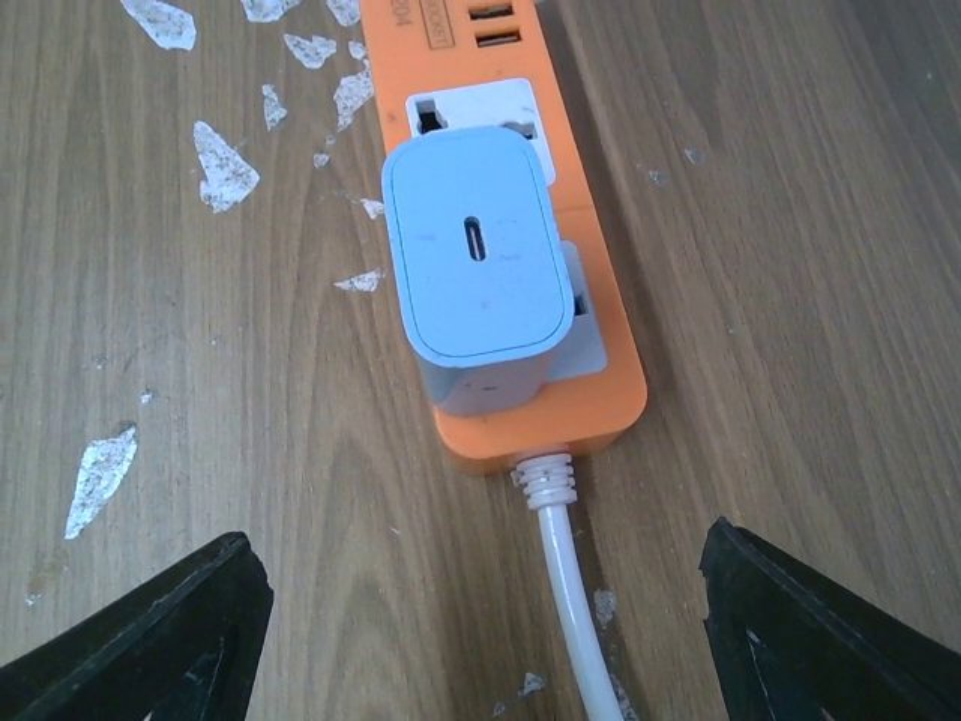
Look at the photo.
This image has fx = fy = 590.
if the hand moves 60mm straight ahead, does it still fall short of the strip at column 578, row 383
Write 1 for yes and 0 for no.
0
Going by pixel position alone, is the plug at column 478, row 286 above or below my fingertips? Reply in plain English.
In the 2D image, the plug at column 478, row 286 is above the fingertips.
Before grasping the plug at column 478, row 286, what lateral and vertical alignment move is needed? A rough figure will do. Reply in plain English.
1mm to the left and 41mm up to line up with the plug at column 478, row 286.
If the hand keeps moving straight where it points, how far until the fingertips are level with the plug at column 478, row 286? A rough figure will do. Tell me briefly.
Close to 18mm.
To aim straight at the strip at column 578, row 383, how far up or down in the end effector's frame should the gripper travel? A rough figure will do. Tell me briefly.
Shift 9mm up to line up.
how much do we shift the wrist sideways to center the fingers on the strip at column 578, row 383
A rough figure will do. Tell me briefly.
Should be 21mm to the right.
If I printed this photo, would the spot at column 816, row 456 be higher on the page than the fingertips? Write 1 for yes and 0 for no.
1.
